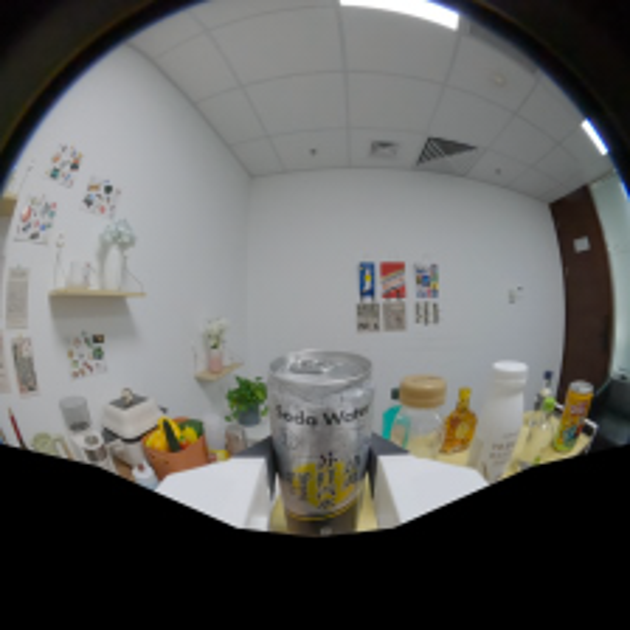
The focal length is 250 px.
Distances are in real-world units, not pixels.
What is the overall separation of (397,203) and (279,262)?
1.16 m

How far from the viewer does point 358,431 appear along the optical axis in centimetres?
9.2

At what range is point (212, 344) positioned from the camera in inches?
51.99

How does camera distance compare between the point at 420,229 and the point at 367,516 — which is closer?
the point at 367,516

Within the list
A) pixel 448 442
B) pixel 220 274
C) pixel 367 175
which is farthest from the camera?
pixel 367 175

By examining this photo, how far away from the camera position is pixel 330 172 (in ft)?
6.46

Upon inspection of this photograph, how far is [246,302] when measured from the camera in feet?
6.75

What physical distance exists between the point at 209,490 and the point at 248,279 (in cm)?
210.9

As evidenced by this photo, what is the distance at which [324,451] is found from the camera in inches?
3.44

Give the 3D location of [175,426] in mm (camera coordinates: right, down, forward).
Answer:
(-420, 330, 600)

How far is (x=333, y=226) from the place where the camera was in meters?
1.97

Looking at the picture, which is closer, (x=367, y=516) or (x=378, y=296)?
(x=367, y=516)

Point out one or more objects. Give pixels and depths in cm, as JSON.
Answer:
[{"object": "soda can", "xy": [322, 428], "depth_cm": 8.7}, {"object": "bottle-lined counter", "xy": [454, 457], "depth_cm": 25.1}]

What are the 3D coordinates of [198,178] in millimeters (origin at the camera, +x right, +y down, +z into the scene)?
(-710, -841, 1194)

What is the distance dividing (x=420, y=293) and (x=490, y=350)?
2.942 ft

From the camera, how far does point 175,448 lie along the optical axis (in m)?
0.52

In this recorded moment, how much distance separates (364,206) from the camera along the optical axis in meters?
1.94

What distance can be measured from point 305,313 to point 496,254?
6.205 ft
